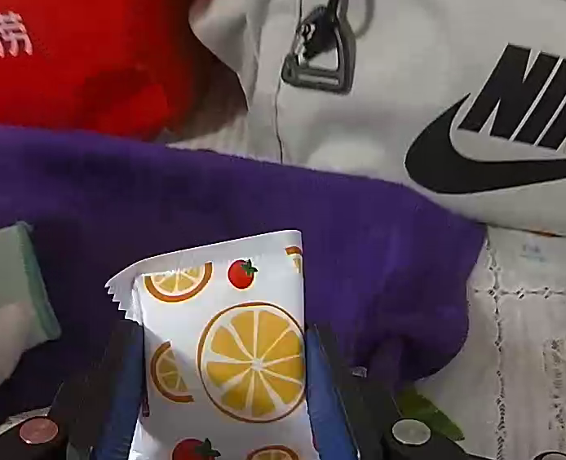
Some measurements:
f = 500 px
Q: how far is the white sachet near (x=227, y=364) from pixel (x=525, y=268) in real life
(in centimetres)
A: Approx. 18.5 cm.
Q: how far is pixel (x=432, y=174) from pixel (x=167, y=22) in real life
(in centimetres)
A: Approx. 16.0 cm.
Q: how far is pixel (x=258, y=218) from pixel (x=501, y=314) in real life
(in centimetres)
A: Approx. 12.7 cm.
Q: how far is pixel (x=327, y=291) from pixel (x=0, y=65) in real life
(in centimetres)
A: Approx. 22.2 cm.
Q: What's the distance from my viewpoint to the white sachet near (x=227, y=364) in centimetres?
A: Approx. 11.5 cm.
